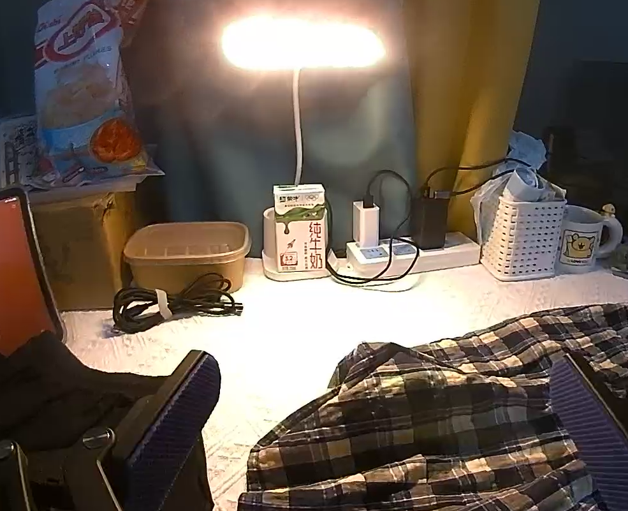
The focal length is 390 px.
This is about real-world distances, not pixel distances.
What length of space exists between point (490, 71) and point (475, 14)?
0.081m

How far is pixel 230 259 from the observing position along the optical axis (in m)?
0.456

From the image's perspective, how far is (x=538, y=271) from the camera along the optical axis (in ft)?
1.568

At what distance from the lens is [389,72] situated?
41.5 centimetres

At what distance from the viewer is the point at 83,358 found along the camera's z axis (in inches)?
13.90

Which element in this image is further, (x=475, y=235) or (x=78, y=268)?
(x=475, y=235)

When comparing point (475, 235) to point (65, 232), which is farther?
point (475, 235)

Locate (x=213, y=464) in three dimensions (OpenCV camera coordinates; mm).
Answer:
(-80, 153, 256)

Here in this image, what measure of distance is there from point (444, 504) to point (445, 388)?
8.7 cm

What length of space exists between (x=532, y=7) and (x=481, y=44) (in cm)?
9.0

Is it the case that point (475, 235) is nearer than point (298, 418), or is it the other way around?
point (298, 418)

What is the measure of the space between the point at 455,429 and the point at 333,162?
36.4 cm

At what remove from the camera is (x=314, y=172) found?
0.523 m

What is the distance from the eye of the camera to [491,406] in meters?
0.258

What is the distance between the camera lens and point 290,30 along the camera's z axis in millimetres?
352

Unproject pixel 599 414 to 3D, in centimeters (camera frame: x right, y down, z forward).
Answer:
(6.1, 3.7, 6.5)

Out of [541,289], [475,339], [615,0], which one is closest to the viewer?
[475,339]

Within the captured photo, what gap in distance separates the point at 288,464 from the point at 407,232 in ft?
1.281

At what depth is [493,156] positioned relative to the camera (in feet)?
1.633

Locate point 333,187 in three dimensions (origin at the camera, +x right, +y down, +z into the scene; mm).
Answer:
(26, -93, 534)

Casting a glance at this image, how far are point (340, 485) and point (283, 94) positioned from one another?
416 millimetres

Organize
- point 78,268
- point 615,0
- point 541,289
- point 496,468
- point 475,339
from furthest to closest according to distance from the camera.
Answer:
point 615,0, point 541,289, point 78,268, point 475,339, point 496,468

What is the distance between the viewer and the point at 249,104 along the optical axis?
0.467 metres
